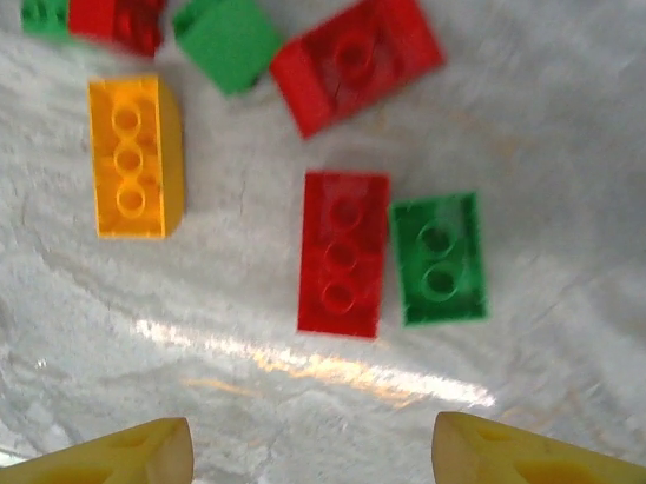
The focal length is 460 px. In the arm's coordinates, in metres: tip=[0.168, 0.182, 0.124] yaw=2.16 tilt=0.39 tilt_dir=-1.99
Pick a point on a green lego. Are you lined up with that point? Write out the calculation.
Green lego: at (48, 5)
Where the gripper would land: (361, 328)
Gap right in the picture: about -0.125 m
Gap up in the picture: about 0.132 m
Picture right, in the arm's axes = (cos(yaw), sin(yaw)) = (cos(2.16), sin(2.16)) = (-0.556, 0.831)
Picture up, in the arm's axes = (-sin(yaw), cos(yaw)) = (-0.831, -0.556)
Move = gap right * picture right + gap up * picture up = -0.125 * (-0.556, 0.831) + 0.132 * (-0.831, -0.556) = (-0.040, -0.177) m
Goal = tip + move = (0.168, 0.182) + (-0.040, -0.177) = (0.128, 0.005) m
Distance to move = sqrt((-0.040)^2 + (-0.177)^2) = 0.181 m
Lined up (within 0.02 m)? 0.181 >= 0.02, so no
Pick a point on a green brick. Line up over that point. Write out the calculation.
Green brick: at (433, 231)
Where the gripper would land: (361, 328)
Gap right in the picture: about 0.027 m
Gap up in the picture: about 0.039 m
Picture right, in the arm's axes = (cos(yaw), sin(yaw)) = (cos(2.16), sin(2.16)) = (-0.556, 0.831)
Picture up, in the arm's axes = (-sin(yaw), cos(yaw)) = (-0.831, -0.556)
Move = gap right * picture right + gap up * picture up = 0.027 * (-0.556, 0.831) + 0.039 * (-0.831, -0.556) = (-0.047, 0.001) m
Goal = tip + move = (0.168, 0.182) + (-0.047, 0.001) = (0.121, 0.183) m
Distance to move = sqrt((-0.047)^2 + 0.001^2) = 0.047 m
Already lined up (within 0.02 m)? 0.047 >= 0.02, so no
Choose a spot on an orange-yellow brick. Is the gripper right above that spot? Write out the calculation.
Orange-yellow brick: at (137, 134)
Where the gripper would land: (361, 328)
Gap right in the picture: about -0.089 m
Gap up in the picture: about 0.079 m
Picture right, in the arm's axes = (cos(yaw), sin(yaw)) = (cos(2.16), sin(2.16)) = (-0.556, 0.831)
Picture up, in the arm's axes = (-sin(yaw), cos(yaw)) = (-0.831, -0.556)
Move = gap right * picture right + gap up * picture up = -0.089 * (-0.556, 0.831) + 0.079 * (-0.831, -0.556) = (-0.016, -0.118) m
Goal = tip + move = (0.168, 0.182) + (-0.016, -0.118) = (0.152, 0.064) m
Distance to move = sqrt((-0.016)^2 + (-0.118)^2) = 0.119 m
Lined up (within 0.02 m)? 0.119 >= 0.02, so no
